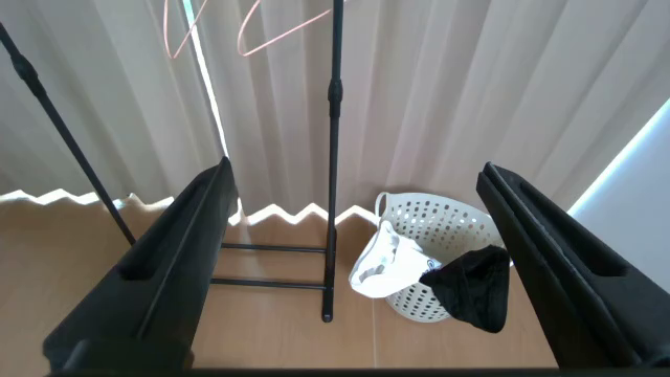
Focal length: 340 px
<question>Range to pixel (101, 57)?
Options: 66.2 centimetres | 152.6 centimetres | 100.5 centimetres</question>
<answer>100.5 centimetres</answer>
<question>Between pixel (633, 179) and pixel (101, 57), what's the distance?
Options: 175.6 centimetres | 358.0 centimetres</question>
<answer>175.6 centimetres</answer>
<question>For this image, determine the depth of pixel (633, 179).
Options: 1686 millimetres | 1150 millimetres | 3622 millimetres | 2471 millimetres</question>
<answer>1150 millimetres</answer>
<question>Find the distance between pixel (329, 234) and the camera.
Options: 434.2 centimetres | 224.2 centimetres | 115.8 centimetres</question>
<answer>115.8 centimetres</answer>
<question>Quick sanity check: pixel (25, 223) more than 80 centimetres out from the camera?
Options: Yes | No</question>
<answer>Yes</answer>
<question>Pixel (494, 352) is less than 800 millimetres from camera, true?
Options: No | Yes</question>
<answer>No</answer>
